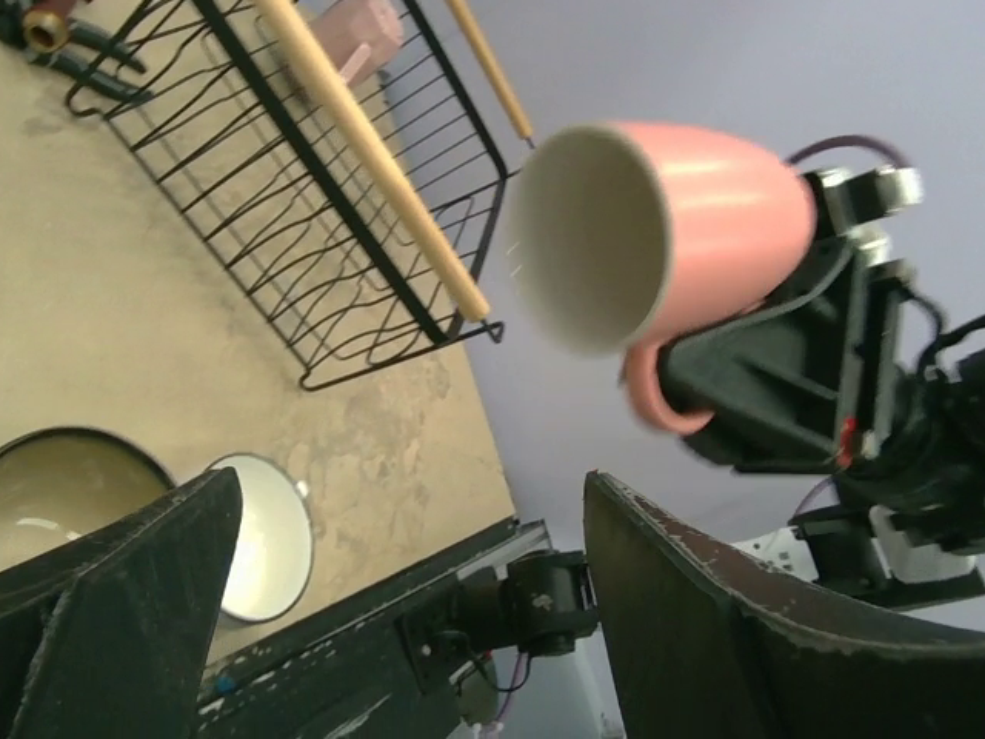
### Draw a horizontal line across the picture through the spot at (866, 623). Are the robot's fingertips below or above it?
Above

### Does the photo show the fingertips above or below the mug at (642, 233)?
Below

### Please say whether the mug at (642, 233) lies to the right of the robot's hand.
Yep

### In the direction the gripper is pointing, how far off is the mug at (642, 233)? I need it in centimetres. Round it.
11

